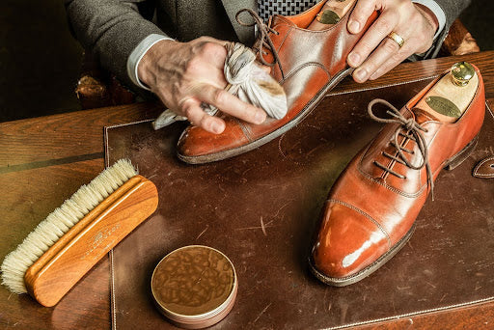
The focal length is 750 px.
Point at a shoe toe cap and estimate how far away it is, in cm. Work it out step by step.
Position in the image: (346, 241)
Opposite edges: (317, 271), (370, 218)
Size in pixels = sqrt((370 - 317)^2 + (271 - 218)^2) = 75 px
Real size: about 7.2 cm
Distance from the camera = focal length * real size / size in pixels = 750 * 7.2 / 75 = 72.0 cm
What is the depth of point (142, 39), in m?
0.856
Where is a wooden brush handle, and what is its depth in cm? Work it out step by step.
Position in the image: (90, 240)
Opposite edges: (31, 295), (152, 183)
Size in pixels = sqrt((152 - 31)^2 + (295 - 183)^2) = 165 px
Real size: about 15.8 cm
Distance from the camera = focal length * real size / size in pixels = 750 * 15.8 / 165 = 71.8 cm
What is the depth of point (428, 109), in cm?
77.7
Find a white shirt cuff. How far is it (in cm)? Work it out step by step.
Position in the image: (140, 55)
Opposite edges: (130, 79), (154, 34)
Size in pixels = sqrt((154 - 130)^2 + (79 - 34)^2) = 51 px
Real size: about 5.8 cm
Distance from the camera = focal length * real size / size in pixels = 750 * 5.8 / 51 = 85.3 cm
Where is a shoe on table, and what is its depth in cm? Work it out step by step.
Position in the image: (396, 177)
Opposite edges: (320, 279), (477, 68)
Size in pixels = sqrt((477 - 320)^2 + (279 - 68)^2) = 263 px
Real size: about 26.0 cm
Distance from the camera = focal length * real size / size in pixels = 750 * 26.0 / 263 = 74.1 cm
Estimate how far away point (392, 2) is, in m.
0.847
